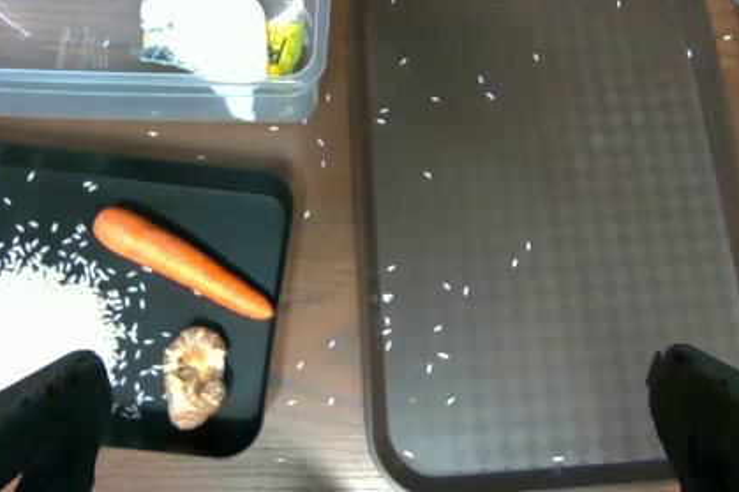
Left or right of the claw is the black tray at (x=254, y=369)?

Left.

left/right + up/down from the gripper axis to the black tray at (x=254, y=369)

3.5 inches left / 8.9 inches down.

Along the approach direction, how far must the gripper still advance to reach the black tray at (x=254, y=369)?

9.0 inches.

